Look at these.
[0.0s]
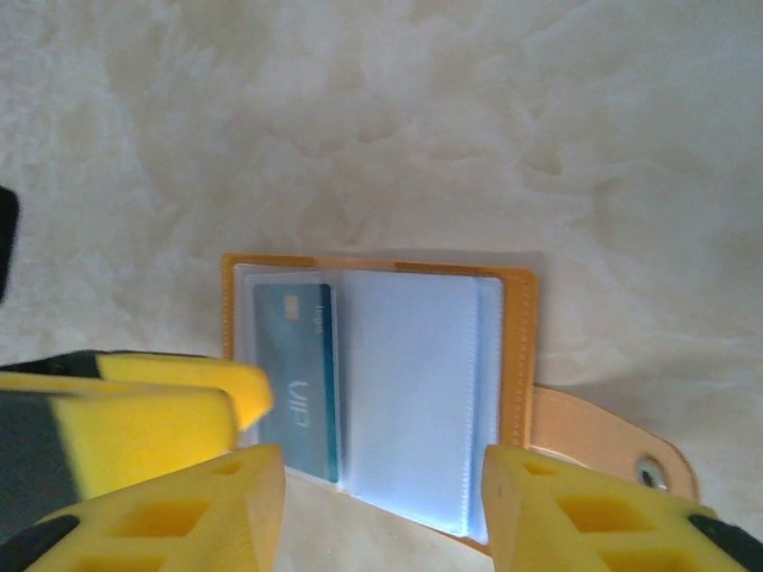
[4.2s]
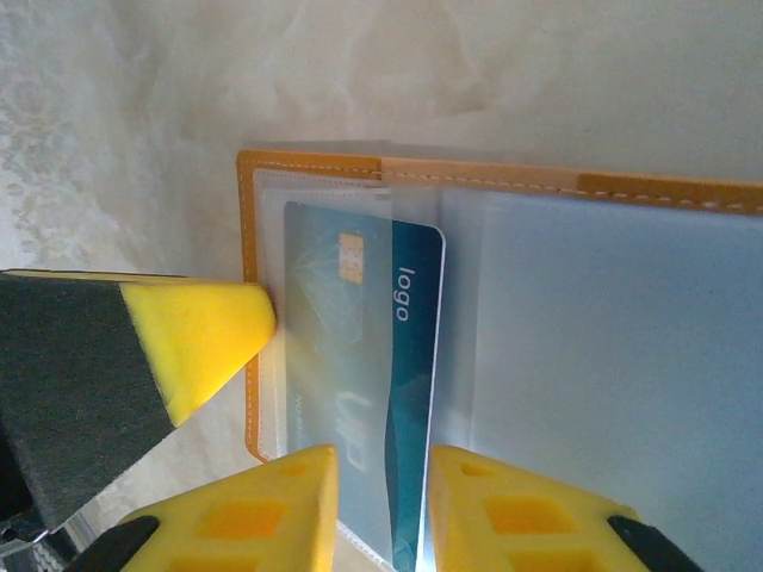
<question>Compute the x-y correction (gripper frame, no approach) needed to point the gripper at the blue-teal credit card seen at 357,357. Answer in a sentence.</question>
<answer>Move the gripper 6 mm to the left and 7 mm up.</answer>
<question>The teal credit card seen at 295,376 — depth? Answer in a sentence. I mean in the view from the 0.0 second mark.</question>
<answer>It's 214 mm away.</answer>
